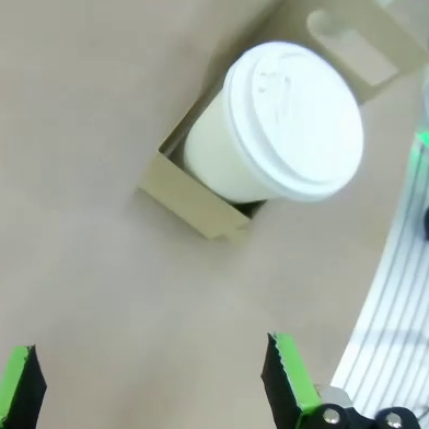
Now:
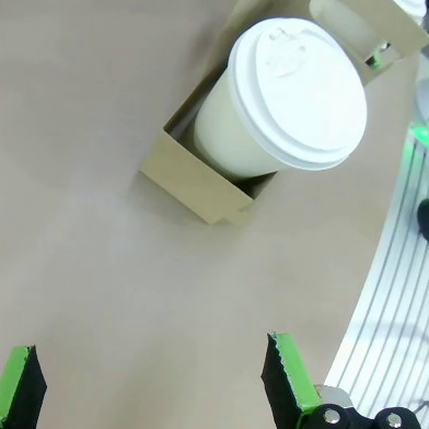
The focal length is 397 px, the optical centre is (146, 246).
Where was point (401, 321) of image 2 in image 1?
[405, 328]
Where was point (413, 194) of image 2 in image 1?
[419, 200]
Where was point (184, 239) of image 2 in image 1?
[184, 254]
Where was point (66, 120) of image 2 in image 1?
[66, 136]
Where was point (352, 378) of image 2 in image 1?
[357, 383]
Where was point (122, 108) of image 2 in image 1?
[122, 123]
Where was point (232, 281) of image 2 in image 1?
[232, 296]
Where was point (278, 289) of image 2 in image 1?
[279, 303]
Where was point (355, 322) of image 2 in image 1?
[359, 330]
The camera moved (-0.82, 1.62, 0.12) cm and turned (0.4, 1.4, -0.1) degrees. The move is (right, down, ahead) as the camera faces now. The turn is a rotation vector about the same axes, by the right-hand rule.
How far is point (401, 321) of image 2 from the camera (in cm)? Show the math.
Same point in image 1: (405, 328)
Lens distortion: too large to triangulate
Depth by eye: about 57.7 cm
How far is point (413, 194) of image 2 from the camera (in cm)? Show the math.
Same point in image 1: (419, 200)
Lens distortion: too large to triangulate
Depth by eye: about 61.0 cm
